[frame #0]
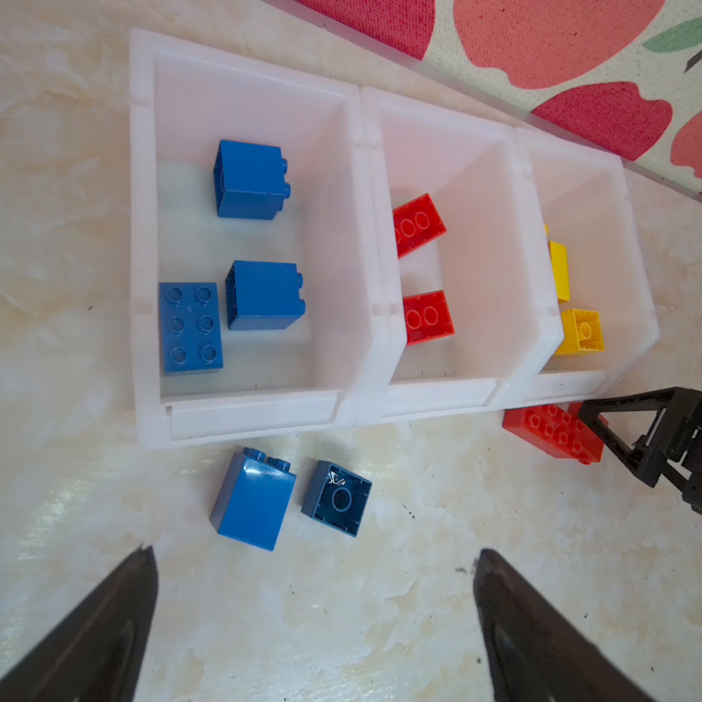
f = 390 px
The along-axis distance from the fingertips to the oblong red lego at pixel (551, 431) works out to 7.3 inches.
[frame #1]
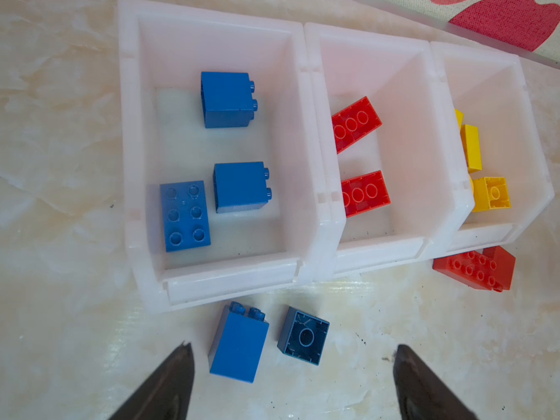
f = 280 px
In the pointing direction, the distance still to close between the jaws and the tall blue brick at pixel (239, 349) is 2.6 inches.
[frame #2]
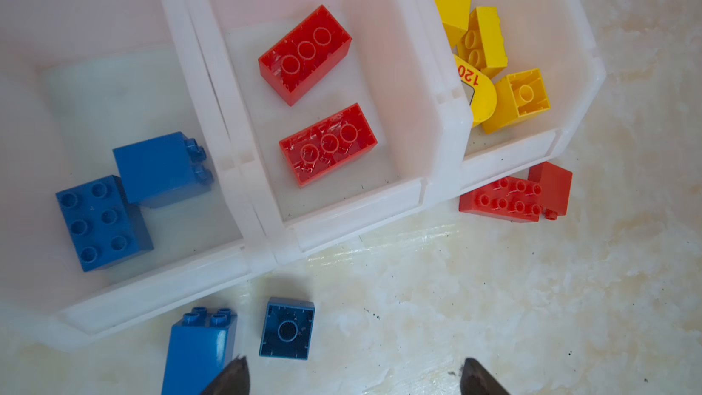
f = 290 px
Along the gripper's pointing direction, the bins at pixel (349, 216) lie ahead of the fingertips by 3.9 inches.
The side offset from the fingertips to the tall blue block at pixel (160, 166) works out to 4.5 inches to the left.
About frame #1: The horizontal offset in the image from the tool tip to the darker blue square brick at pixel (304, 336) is 0.3 inches to the right.
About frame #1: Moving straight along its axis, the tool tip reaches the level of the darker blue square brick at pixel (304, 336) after 3.7 inches.
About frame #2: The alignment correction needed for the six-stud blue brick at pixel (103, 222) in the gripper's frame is 5.9 inches to the left and 0.2 inches up.
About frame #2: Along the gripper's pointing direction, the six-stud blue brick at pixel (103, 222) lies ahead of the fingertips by 3.4 inches.
